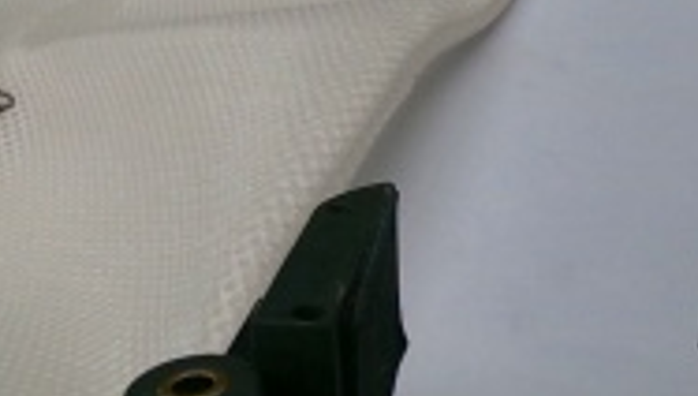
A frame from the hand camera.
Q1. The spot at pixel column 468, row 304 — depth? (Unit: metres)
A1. 0.213 m.

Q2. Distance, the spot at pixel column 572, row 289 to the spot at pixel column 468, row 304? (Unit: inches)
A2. 1.1 in.

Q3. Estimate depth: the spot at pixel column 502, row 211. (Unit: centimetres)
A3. 23.3 cm.

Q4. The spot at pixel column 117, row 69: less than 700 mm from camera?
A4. Yes.

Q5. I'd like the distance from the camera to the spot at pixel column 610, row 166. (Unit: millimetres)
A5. 234 mm.

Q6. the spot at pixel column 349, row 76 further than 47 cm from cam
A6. No.

